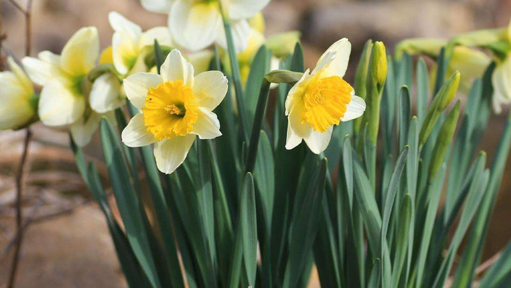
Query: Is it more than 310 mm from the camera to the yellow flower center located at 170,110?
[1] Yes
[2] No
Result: [1]
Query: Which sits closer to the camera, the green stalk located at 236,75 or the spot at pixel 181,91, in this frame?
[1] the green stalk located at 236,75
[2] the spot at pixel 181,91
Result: [2]
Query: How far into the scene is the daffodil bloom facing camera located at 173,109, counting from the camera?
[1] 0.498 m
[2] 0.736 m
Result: [1]
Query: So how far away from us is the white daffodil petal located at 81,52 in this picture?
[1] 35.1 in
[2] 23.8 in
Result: [2]
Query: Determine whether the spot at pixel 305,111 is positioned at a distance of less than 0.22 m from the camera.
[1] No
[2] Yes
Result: [1]
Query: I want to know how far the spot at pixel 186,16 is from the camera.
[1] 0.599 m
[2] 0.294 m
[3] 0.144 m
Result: [1]
